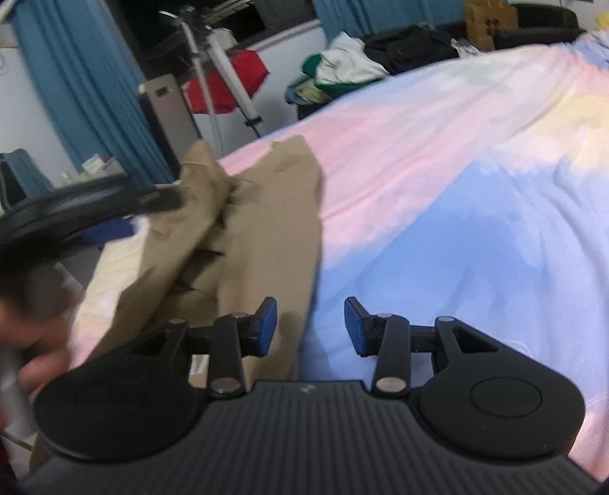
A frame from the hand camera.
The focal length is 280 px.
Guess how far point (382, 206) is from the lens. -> Roughly 10.0 inches.
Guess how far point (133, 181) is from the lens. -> Roughly 63.2 inches.
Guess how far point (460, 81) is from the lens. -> Roughly 13.9 inches.
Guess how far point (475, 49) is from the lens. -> Roughly 34.2 inches.
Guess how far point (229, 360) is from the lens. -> Roughly 2.6 inches.
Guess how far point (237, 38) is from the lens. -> Roughly 56.5 inches.
